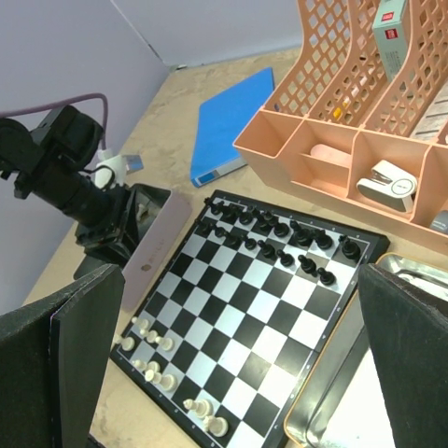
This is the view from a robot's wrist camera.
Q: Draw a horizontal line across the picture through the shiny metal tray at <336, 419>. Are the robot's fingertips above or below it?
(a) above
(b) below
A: a
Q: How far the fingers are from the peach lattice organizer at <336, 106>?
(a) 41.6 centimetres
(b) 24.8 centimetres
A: a
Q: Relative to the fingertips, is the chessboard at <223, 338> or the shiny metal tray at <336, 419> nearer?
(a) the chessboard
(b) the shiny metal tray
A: b
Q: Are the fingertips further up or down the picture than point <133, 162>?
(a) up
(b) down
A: b
